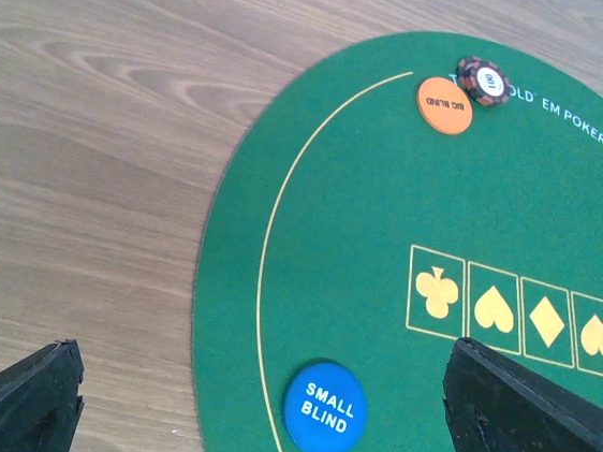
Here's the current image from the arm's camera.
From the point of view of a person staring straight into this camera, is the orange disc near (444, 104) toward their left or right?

Left.

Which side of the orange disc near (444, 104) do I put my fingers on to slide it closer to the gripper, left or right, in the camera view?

Right.

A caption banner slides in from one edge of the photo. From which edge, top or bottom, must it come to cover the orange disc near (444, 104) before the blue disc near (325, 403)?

Top.

